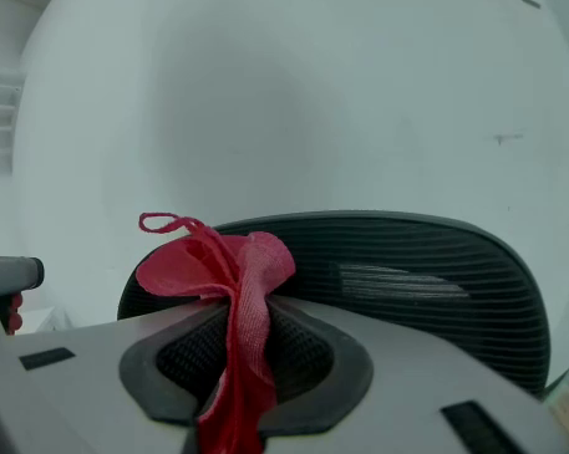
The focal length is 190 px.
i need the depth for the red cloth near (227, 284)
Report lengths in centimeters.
10 centimeters.
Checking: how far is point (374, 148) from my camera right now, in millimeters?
206 millimeters.
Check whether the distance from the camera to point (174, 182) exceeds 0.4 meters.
No.
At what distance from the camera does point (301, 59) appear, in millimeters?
185 millimeters.
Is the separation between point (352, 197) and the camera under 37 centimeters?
Yes.
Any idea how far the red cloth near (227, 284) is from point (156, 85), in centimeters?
34 centimeters.
